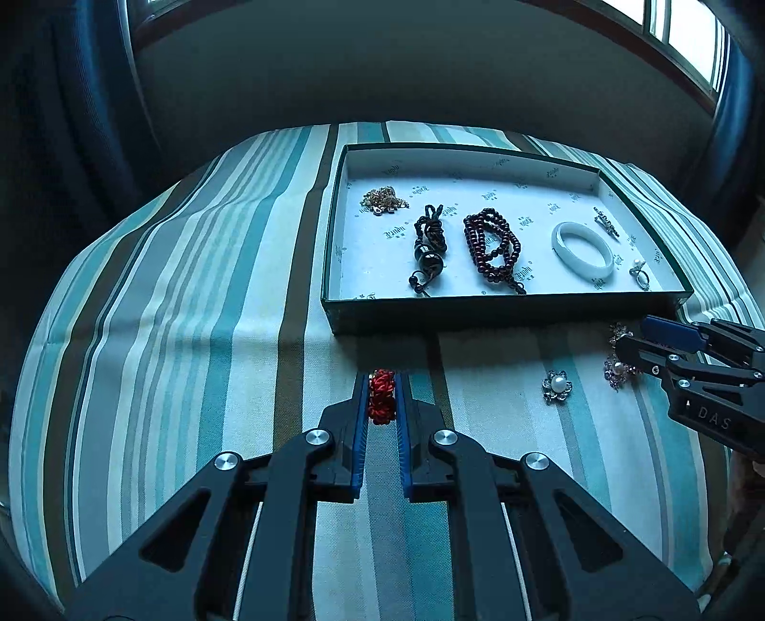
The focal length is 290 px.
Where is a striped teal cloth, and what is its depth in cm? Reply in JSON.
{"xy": [181, 341], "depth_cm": 17.5}
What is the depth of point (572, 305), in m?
0.16
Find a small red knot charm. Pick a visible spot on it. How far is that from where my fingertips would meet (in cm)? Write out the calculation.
Where the fingertips would meet: at (381, 385), depth: about 13.1 cm
Small red knot charm: at (381, 408), depth: about 11.1 cm
Ahead = object depth - fingertip depth = 11.1 - 13.1 = -2.0 cm
Right of the fingertips: about 0.0 cm
Down from the fingertips: about 0.4 cm
Total distance = sqrt(ahead^2 + right^2 + down^2) = sqrt((-2.0)^2 + 0.0^2 + 0.4^2) = 2.0 cm
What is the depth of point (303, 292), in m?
0.20
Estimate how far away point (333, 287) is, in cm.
18.1
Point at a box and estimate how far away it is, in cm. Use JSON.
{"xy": [551, 192], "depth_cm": 28.6}
